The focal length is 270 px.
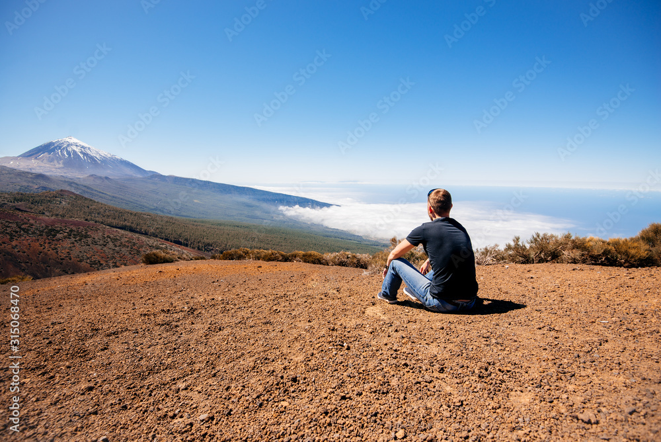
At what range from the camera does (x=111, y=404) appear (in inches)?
91.6

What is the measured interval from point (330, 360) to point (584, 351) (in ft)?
8.40

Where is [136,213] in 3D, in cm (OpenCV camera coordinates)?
(-4862, -190, 6662)

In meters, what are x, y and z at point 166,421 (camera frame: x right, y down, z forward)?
(-1.31, 1.60, 2.13)

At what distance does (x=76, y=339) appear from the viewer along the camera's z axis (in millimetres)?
3484

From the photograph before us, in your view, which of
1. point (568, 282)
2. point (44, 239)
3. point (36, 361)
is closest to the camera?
point (36, 361)

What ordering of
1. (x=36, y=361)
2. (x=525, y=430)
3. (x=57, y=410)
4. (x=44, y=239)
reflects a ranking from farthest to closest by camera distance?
1. (x=44, y=239)
2. (x=36, y=361)
3. (x=57, y=410)
4. (x=525, y=430)

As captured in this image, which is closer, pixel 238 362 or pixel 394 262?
pixel 238 362

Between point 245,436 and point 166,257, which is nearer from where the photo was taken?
point 245,436

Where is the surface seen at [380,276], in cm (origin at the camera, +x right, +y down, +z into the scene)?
(126, 141, 671)

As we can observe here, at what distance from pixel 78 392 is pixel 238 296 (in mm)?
2899

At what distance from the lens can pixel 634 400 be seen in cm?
189

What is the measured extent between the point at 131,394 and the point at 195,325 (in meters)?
1.48

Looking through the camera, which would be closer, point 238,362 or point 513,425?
point 513,425

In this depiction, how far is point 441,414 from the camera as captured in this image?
6.70 ft

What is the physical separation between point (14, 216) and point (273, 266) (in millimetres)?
41808

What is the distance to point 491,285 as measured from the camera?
5.30 meters

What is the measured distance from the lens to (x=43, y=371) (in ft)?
9.16

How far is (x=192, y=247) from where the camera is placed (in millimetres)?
57969

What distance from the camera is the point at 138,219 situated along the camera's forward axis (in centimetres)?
6106

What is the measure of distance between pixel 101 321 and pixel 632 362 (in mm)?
6517

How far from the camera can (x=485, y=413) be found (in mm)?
2006

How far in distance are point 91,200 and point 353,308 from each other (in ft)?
291
